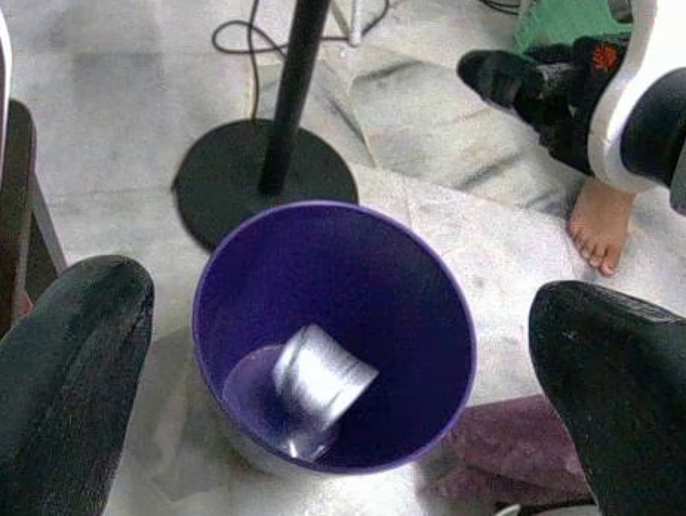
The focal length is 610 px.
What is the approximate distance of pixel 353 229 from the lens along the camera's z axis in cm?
65.0

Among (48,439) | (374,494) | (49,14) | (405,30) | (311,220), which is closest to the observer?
(48,439)

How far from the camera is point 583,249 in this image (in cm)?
110.5

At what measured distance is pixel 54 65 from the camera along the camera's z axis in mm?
959

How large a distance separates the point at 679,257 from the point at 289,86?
84.7cm

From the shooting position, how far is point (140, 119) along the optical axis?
95.9 centimetres

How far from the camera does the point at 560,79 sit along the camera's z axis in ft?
0.877

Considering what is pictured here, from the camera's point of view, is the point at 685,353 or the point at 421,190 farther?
the point at 421,190

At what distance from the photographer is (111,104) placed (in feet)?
3.138

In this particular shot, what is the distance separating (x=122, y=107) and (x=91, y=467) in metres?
0.985

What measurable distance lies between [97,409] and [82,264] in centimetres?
2.5

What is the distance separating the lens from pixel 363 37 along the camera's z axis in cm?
120.3

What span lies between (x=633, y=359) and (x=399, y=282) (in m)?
0.602

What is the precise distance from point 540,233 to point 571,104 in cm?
86.9

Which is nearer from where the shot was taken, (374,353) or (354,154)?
(374,353)

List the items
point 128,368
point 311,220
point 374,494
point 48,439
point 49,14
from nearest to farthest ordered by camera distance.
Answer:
point 48,439
point 128,368
point 311,220
point 374,494
point 49,14

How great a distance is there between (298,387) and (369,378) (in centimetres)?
8.7

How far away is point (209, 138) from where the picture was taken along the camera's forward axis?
95.8cm

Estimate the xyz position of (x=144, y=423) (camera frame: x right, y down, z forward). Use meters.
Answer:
(-0.257, 0.214, 0.761)

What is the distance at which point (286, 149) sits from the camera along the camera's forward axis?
0.857 meters

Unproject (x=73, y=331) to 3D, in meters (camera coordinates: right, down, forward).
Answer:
(-0.033, 0.009, 0.071)

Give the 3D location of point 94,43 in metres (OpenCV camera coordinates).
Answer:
(-0.430, -0.371, 1.003)
